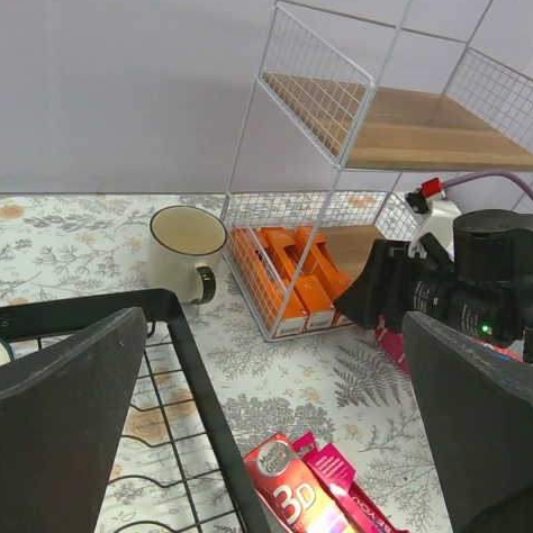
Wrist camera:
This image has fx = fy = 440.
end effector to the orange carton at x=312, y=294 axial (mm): 240
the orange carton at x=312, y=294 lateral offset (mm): 43 right
